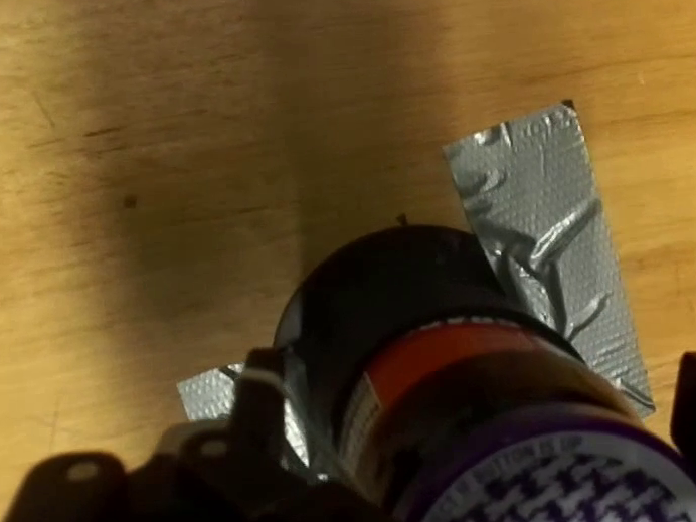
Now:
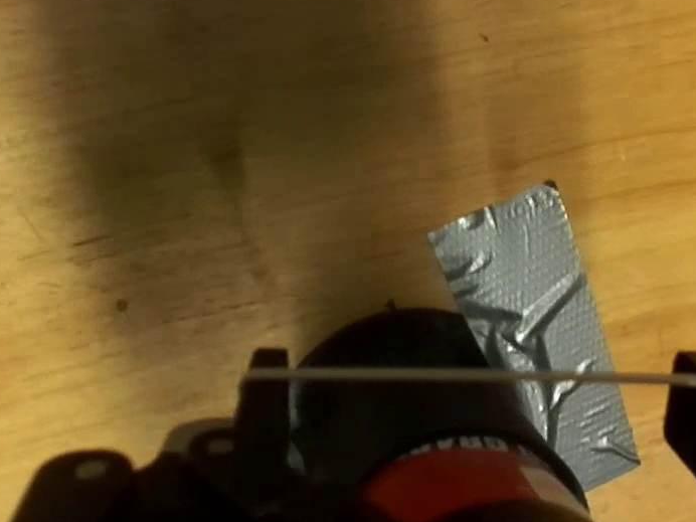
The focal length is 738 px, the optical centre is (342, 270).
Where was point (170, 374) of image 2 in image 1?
[174, 279]
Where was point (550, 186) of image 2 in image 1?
[568, 106]
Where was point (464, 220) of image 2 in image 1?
[479, 135]
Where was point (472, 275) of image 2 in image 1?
[486, 193]
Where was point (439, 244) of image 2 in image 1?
[453, 159]
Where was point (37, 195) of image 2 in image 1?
[52, 81]
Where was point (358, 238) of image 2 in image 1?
[372, 148]
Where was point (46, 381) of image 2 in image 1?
[48, 278]
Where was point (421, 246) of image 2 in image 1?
[436, 160]
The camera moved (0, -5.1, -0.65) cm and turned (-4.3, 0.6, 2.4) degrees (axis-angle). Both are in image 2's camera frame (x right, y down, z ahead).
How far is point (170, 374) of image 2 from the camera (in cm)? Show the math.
In image 1: (174, 279)
Lens distortion: small
With the camera's turn undone = (174, 279) rotated by (4.3, -0.6, -2.4) degrees = (165, 231)
Parallax in y = 231 - 374 = -143 px
Pixels from centre = 231 - 270 = -39 px
Depth = (focal length * move down - pixels from centre * move ahead) / parallax = (738 * (-5.1) - (-39) * (-0.65)) / (-143) = (-3763.8 - 25.35) / (-143) = -3789.15 / (-143) = 26.5 cm
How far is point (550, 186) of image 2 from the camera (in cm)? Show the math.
In image 1: (568, 106)
Lens distortion: small
With the camera's turn undone = (568, 106) rotated by (4.3, -0.6, -2.4) degrees = (556, 38)
Parallax in y = 38 - 186 = -148 px
Pixels from centre = 38 - 270 = -232 px
Depth = (focal length * move down - pixels from centre * move ahead) / parallax = (738 * (-5.1) - (-232) * (-0.65)) / (-148) = (-3763.8 - 150.8) / (-148) = -3914.6 / (-148) = 26.4 cm
